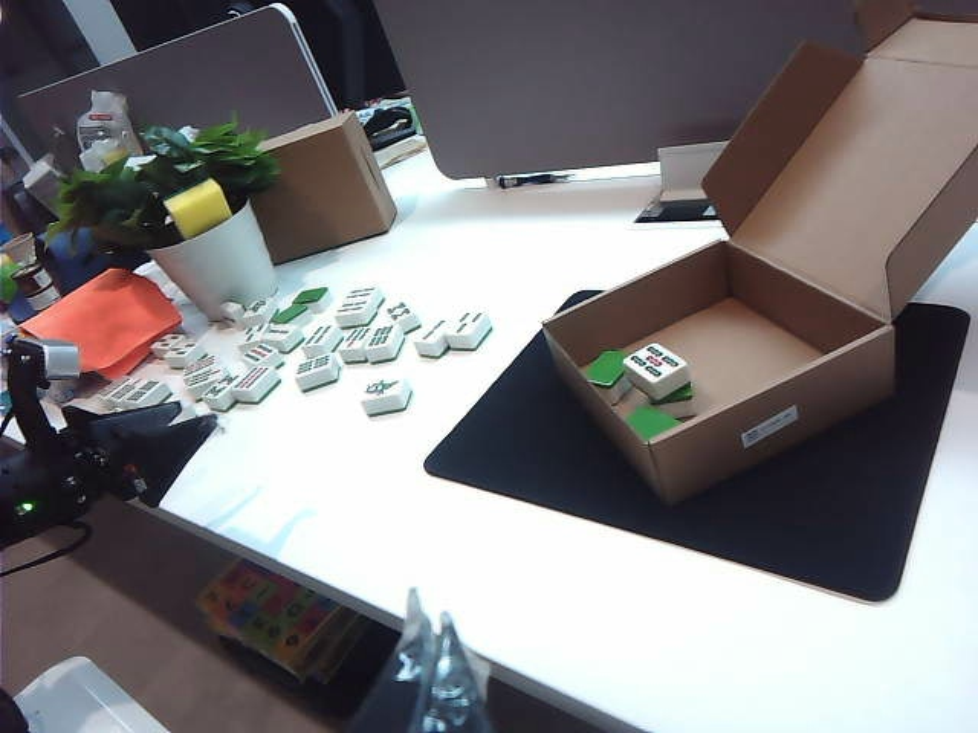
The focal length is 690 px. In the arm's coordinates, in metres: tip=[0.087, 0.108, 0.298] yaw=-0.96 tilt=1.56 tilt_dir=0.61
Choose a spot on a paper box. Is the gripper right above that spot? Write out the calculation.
Paper box: at (795, 405)
Going straight down, the gripper lands: below the picture
Offset right in the picture ≈ 0.134 m
Offset up in the picture ≈ 0.320 m
Picture right, in the arm's axes = (cos(yaw), sin(yaw)) = (cos(-0.96), sin(-0.96)) = (0.574, -0.819)
Picture up, in the arm's axes = (-sin(yaw), cos(yaw)) = (0.819, 0.574)
Move = offset right * picture right + offset up * picture up = 0.134 * (0.574, -0.819) + 0.320 * (0.819, 0.574) = (0.339, 0.074) m
Goal = tip + move = (0.087, 0.108) + (0.339, 0.074) = (0.426, 0.182) m
Length of the move = sqrt(0.339^2 + 0.074^2) = 0.347 m
Lined up (within 0.02 m)? 0.347 >= 0.02, so no
